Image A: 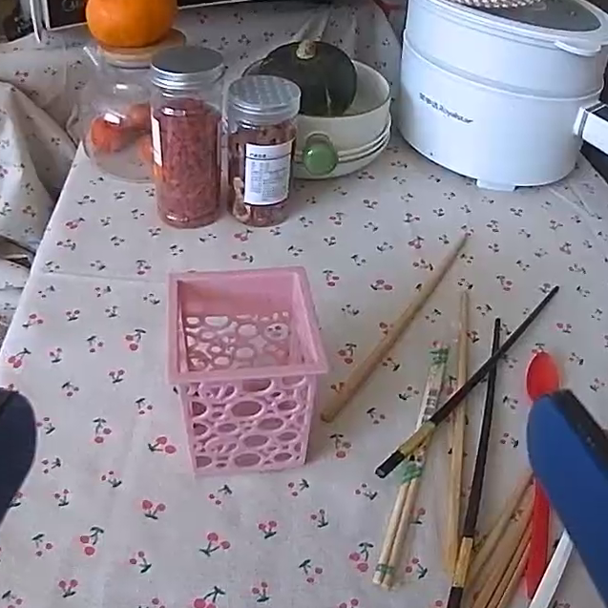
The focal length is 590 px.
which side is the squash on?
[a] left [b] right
a
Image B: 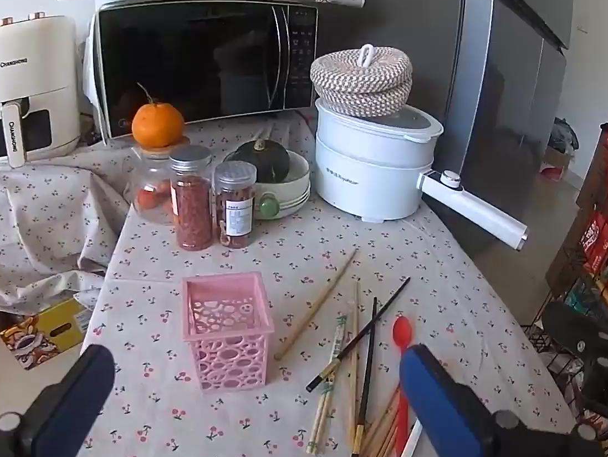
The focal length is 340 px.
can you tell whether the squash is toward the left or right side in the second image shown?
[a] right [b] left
b
